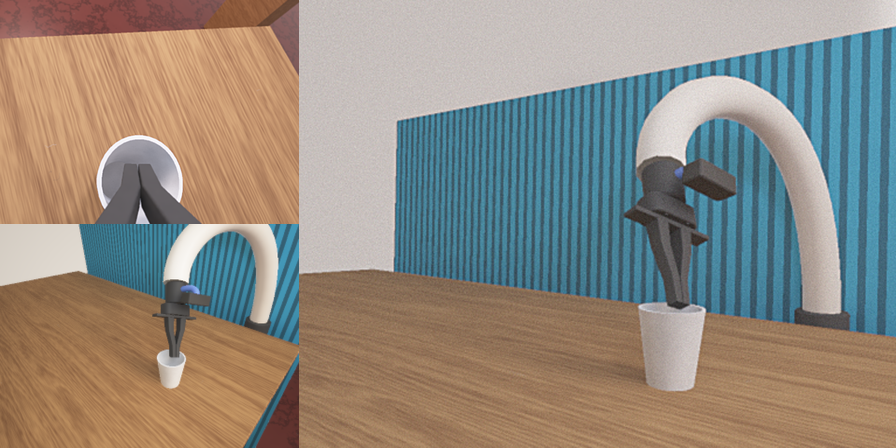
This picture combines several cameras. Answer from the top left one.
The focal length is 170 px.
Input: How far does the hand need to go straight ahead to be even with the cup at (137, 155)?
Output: 0.048 m.
